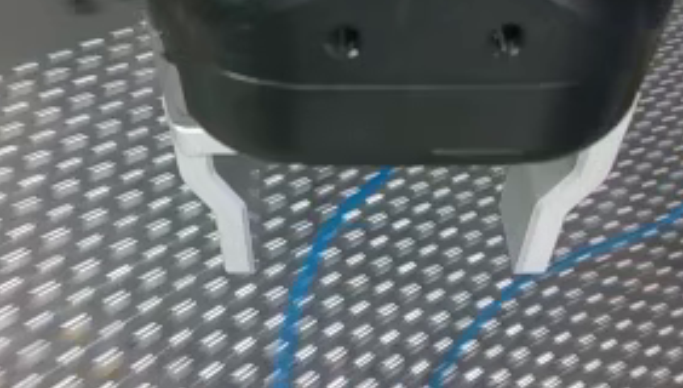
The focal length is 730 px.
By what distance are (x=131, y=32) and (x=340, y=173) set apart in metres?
0.139

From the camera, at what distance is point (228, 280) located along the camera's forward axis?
13.29 inches

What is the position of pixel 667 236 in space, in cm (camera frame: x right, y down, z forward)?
(20.3, 2.7, 46.4)

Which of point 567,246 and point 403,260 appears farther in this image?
point 567,246

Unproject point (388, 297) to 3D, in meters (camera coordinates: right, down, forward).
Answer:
(0.023, 0.051, 0.363)

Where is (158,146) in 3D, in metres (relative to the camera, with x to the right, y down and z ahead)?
(-0.092, -0.024, 0.369)

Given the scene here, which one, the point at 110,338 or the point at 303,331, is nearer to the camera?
the point at 110,338

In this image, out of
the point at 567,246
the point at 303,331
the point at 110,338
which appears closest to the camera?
the point at 110,338

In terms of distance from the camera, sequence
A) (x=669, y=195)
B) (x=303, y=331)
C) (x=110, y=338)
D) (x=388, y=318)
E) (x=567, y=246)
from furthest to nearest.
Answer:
(x=669, y=195), (x=567, y=246), (x=388, y=318), (x=303, y=331), (x=110, y=338)

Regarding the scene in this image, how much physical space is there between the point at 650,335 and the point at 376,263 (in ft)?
0.533

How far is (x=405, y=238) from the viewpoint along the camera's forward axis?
0.389 m

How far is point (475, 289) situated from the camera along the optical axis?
385 millimetres

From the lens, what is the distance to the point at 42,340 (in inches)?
11.48

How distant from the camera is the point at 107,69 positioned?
1.269ft

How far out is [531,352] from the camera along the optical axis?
1.225 feet

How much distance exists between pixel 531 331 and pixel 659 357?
79 mm

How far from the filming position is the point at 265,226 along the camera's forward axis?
0.362 metres

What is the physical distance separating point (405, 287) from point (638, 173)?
0.696ft

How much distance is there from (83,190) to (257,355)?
112 mm

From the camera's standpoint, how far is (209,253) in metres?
0.342

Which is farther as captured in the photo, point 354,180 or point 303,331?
point 354,180

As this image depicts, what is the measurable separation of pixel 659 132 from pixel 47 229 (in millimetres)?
415

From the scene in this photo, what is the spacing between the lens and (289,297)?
34.3cm
